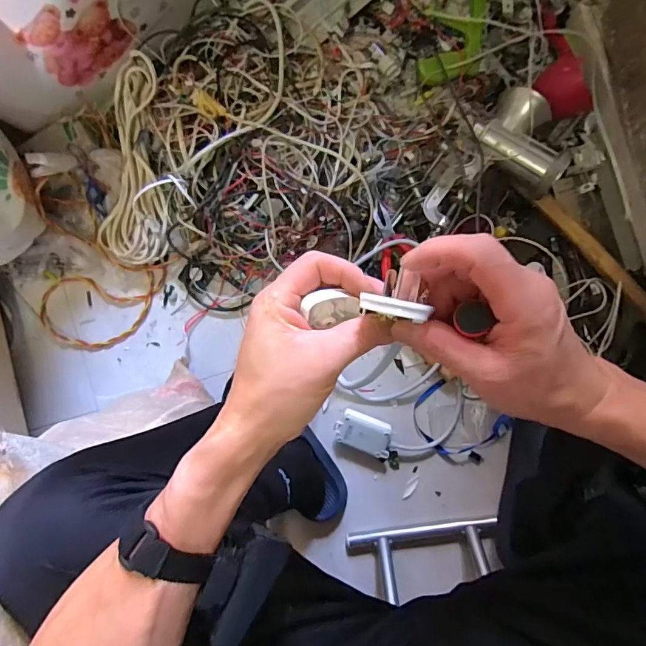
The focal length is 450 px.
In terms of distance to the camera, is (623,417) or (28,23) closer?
(623,417)

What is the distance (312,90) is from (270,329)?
0.589 metres

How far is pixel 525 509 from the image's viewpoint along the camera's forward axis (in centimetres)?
64.9

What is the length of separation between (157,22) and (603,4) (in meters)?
0.634

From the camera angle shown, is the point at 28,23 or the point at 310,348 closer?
the point at 310,348

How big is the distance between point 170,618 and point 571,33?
85.8 cm

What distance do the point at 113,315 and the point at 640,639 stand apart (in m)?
0.792

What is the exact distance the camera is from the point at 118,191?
0.742 metres

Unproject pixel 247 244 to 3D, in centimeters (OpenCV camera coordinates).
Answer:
(-12.1, -12.5, 71.6)

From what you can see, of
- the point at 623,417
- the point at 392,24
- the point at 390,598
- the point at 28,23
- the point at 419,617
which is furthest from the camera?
the point at 392,24

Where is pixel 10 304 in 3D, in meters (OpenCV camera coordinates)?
(-0.542, -0.032, 0.774)

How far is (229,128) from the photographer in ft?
2.160

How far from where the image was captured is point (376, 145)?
2.375 feet

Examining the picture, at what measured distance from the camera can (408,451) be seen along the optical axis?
74.0 centimetres

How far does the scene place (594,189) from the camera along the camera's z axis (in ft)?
2.286

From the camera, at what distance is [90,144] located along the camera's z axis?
0.710 m

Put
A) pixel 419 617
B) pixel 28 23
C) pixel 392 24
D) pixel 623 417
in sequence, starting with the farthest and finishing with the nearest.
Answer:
pixel 392 24, pixel 28 23, pixel 419 617, pixel 623 417

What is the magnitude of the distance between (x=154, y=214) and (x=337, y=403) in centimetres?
43.2

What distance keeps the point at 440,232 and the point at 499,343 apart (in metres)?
0.444

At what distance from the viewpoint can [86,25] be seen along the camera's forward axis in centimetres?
60.6

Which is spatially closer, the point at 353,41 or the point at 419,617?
the point at 419,617

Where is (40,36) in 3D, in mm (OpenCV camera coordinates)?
(-368, -374, 581)

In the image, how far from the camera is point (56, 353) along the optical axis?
2.581 ft
